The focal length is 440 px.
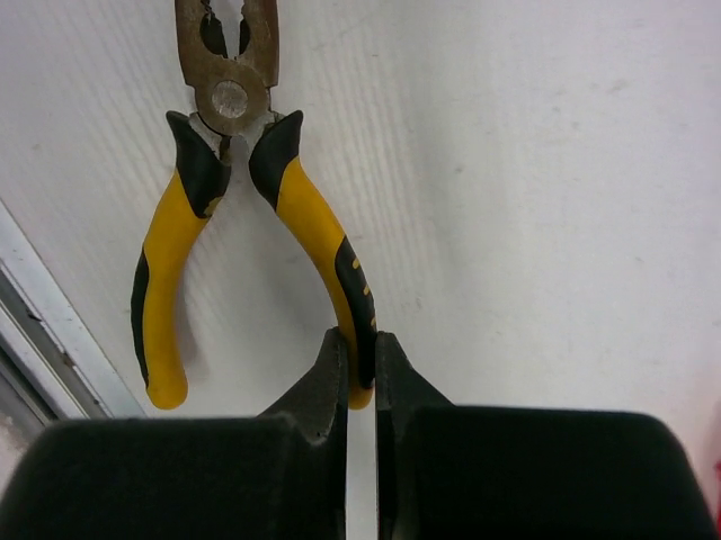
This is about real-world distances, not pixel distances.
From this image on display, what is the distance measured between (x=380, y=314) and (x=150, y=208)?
9.0 centimetres

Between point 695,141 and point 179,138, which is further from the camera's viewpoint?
point 695,141

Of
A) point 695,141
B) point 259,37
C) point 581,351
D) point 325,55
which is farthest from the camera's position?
point 581,351

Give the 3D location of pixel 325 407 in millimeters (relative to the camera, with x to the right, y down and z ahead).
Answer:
(-8, 25, 83)

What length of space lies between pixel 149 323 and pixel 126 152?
0.170 feet

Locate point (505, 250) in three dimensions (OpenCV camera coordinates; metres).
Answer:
(0.055, -0.009, 0.176)

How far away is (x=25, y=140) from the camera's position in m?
0.126

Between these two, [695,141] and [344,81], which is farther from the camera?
[695,141]

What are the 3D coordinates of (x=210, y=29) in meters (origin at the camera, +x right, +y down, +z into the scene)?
(-0.037, -0.058, 0.104)

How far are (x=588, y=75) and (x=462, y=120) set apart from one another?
49mm

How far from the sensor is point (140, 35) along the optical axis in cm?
12.2

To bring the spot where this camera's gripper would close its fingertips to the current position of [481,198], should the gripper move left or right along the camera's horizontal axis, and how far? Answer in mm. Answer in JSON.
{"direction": "right", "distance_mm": 45}

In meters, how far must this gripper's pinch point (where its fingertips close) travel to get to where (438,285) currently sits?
0.045

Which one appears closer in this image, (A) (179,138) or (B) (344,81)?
(A) (179,138)

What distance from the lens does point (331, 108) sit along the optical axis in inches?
5.53

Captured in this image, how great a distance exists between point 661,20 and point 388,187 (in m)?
0.112

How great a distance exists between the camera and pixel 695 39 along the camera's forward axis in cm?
15.8

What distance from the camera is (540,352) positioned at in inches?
7.93

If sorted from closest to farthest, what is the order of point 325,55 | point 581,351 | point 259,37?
point 259,37 → point 325,55 → point 581,351

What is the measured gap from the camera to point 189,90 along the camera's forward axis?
0.129 metres

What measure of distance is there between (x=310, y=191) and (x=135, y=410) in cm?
11.7

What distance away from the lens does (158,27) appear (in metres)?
0.122

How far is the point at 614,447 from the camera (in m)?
0.033

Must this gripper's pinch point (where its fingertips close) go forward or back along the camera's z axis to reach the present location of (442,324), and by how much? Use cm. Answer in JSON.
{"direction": "forward", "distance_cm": 3.5}

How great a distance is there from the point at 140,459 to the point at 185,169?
9.4 centimetres

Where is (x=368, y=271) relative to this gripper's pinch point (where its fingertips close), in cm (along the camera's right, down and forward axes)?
(0.3, -2.4, 1.8)

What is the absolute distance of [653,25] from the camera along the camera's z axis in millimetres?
153
